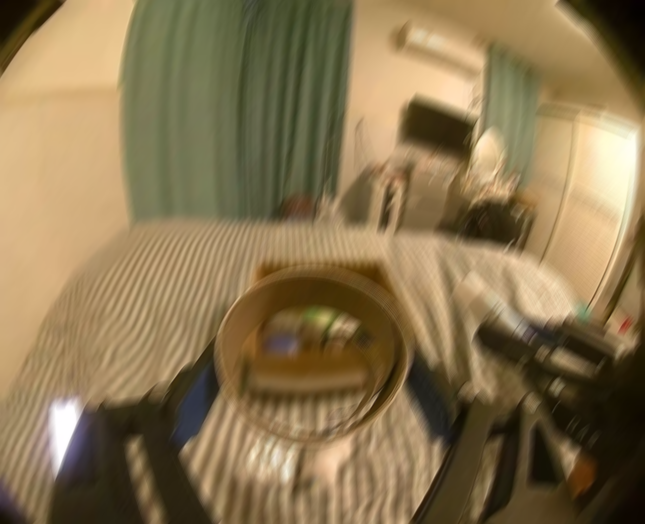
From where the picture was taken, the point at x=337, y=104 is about 1.79 m away.
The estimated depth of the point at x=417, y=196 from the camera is 1.78 m.
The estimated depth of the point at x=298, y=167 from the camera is 2.18 m.
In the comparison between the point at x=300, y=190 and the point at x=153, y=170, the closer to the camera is the point at x=153, y=170.
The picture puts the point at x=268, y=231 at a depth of 0.67 m.
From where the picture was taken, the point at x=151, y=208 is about 0.84 m away.
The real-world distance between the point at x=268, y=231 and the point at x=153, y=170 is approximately 0.63 m.
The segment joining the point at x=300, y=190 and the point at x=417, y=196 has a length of 1.11 m.
